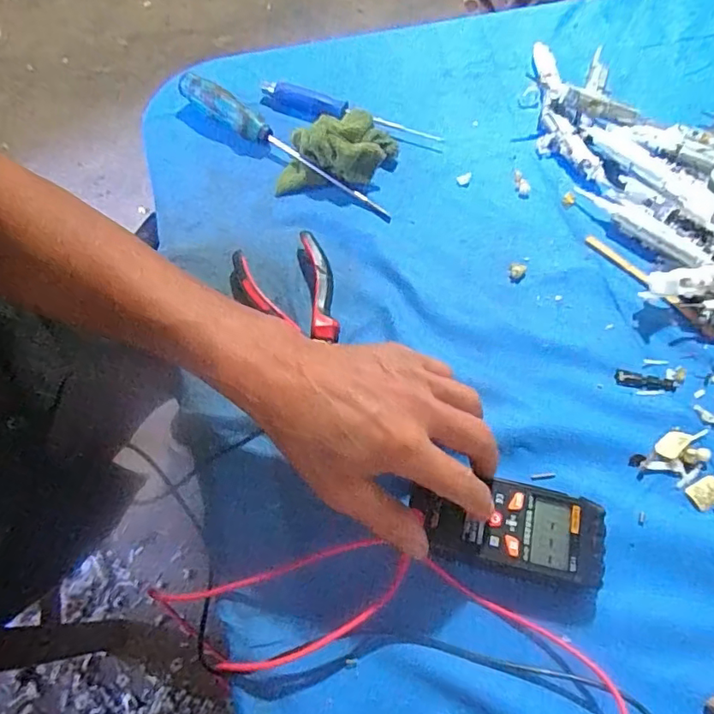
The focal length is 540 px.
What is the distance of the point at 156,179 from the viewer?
508mm

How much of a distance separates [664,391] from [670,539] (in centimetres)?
11.3

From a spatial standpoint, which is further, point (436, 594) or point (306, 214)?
point (306, 214)

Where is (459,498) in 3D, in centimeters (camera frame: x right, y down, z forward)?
(5.8, 8.0, 30.7)

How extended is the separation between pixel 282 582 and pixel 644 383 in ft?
1.005

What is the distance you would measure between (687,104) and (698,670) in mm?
518

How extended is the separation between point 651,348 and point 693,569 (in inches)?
6.54

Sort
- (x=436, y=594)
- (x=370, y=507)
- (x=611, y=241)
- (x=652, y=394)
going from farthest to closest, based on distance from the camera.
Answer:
(x=611, y=241) > (x=652, y=394) > (x=436, y=594) > (x=370, y=507)

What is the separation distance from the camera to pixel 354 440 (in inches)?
11.29

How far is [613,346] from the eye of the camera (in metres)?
0.432

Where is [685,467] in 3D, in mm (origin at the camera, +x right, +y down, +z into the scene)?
(234, 78, 385)

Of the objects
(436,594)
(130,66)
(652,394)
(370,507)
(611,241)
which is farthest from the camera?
(130,66)

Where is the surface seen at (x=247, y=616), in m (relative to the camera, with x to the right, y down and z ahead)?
(-0.069, 0.163, 0.340)

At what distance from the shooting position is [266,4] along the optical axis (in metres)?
1.690

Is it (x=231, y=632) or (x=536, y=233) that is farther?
(x=536, y=233)

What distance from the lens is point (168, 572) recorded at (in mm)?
935

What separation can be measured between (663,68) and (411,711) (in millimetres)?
651

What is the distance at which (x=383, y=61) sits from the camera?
0.592 m

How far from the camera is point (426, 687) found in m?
0.325

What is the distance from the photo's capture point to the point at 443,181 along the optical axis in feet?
1.691

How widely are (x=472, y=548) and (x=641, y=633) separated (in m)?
0.120

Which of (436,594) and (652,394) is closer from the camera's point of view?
(436,594)

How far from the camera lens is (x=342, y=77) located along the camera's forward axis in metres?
0.580
